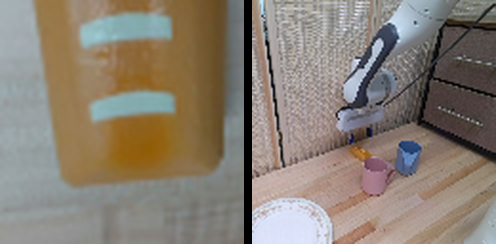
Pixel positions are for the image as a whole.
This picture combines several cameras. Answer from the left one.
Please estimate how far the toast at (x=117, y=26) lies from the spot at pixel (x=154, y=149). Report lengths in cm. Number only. 2.3
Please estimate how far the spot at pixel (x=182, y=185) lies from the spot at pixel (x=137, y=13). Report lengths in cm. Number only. 5.8
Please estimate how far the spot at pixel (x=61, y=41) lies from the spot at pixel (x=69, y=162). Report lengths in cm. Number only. 2.3
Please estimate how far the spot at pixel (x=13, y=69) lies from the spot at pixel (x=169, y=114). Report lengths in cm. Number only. 4.7
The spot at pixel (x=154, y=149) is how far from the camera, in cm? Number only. 11.3
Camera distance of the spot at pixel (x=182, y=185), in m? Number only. 0.149
